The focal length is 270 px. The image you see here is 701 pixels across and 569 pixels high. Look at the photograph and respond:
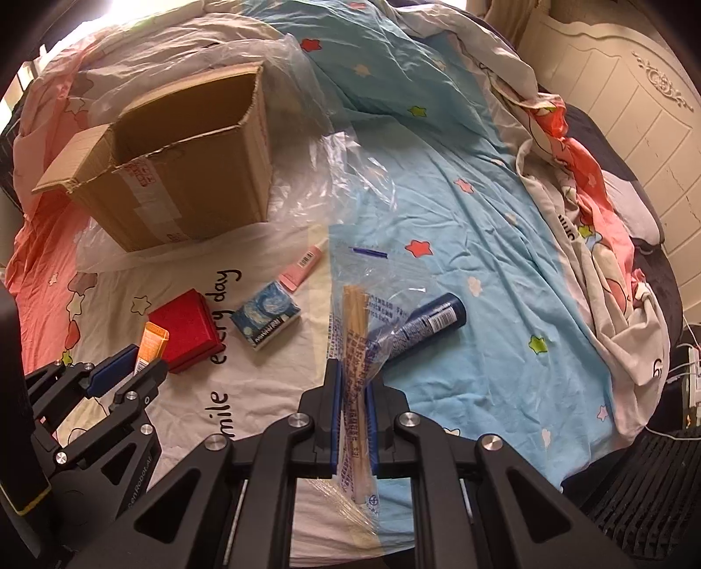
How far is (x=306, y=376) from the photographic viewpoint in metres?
0.260

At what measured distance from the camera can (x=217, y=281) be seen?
29.0cm

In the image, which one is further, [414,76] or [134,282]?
[414,76]

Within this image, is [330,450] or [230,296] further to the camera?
[230,296]

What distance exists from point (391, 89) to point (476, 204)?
0.790ft

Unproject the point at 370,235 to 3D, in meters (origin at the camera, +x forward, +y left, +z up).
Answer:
(0.325, -0.024, 0.079)

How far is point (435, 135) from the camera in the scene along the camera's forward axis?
0.422m

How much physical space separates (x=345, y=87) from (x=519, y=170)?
12.87 inches

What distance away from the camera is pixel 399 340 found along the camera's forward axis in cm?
25.2

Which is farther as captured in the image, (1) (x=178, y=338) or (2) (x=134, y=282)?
(2) (x=134, y=282)

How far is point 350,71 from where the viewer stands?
313 mm

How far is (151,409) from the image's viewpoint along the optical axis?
0.227m

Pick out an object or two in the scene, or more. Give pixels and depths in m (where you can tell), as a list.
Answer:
- red case (186, 331): 0.233 m
- starry-night tissue pack (265, 322): 0.256 m
- open cardboard box (184, 175): 0.203 m
- dark blue bottle (432, 322): 0.260 m
- clear plastic sheet (351, 175)
- pink tube (302, 267): 0.297 m

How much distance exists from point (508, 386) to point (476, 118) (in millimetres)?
447

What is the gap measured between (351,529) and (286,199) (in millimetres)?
407

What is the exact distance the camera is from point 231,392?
24.6cm

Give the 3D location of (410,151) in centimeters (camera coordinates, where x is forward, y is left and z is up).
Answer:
(39.5, -10.0, 24.9)

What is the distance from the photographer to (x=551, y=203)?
33.3cm
